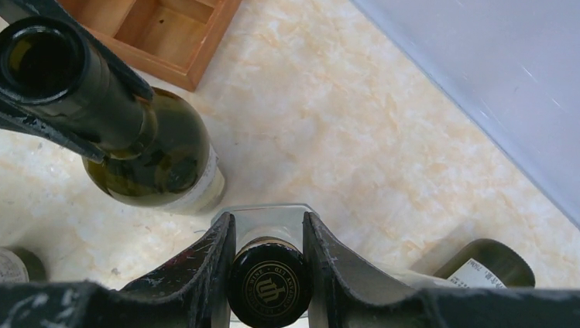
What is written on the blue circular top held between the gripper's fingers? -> The circular top is black, not blue.
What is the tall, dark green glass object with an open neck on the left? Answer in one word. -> Bottle
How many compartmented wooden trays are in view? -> One
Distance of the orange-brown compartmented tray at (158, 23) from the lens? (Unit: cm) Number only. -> 41.1
